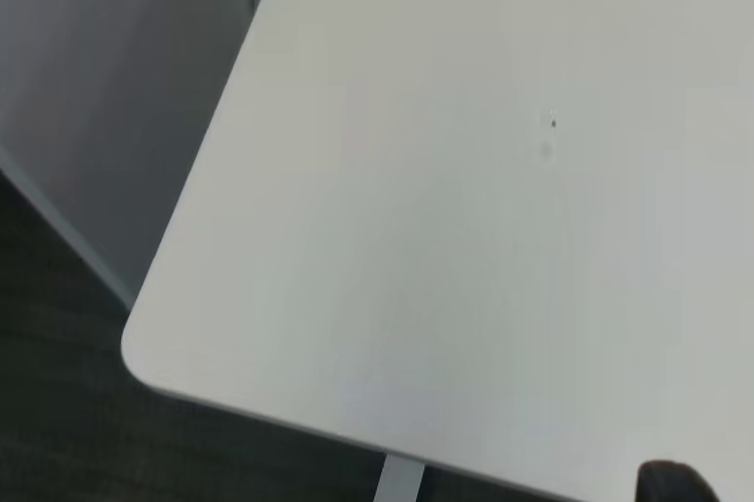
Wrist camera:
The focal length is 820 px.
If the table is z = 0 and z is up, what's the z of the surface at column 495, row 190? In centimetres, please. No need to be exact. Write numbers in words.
Zero centimetres.
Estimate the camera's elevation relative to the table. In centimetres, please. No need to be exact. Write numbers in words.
Forty-seven centimetres.
